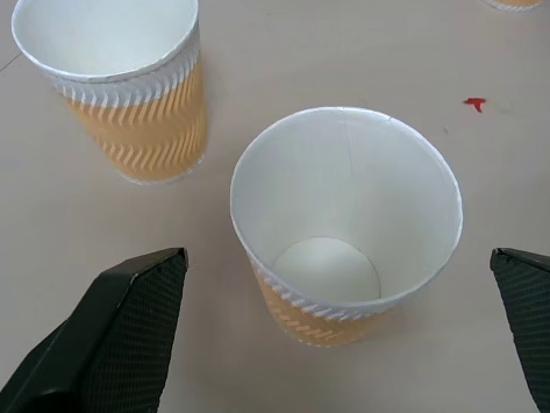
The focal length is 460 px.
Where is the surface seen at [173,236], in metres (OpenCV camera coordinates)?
(-0.052, 0.016, 0.237)

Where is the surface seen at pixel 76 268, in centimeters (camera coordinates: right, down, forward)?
(-9.8, 3.1, 22.9)

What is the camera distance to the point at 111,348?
0.07 meters

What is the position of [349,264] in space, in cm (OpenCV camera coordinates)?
(3.6, 2.8, 21.7)

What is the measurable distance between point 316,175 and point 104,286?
12.4cm

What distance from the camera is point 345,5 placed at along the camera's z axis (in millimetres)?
322

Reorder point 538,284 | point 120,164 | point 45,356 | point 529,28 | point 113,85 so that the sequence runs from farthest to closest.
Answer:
1. point 529,28
2. point 120,164
3. point 113,85
4. point 538,284
5. point 45,356

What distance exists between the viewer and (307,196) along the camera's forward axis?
197 millimetres

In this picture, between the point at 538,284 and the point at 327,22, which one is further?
the point at 327,22

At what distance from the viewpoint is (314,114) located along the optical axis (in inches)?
6.46

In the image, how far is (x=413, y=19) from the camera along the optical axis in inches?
12.38

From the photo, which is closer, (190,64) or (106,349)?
(106,349)

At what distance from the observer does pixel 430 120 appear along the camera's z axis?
0.27 m

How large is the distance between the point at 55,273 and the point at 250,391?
113 millimetres

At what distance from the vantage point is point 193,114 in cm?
22.8

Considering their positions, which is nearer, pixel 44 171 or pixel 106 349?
pixel 106 349

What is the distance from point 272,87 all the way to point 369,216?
124 millimetres

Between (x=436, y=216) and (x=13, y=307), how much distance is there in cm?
19.6

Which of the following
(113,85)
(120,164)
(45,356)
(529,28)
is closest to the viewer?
(45,356)

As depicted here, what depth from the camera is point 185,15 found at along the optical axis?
0.21m

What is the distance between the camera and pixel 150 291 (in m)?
0.08

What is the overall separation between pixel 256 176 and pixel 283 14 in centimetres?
19.4

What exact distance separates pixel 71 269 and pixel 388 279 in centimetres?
15.4
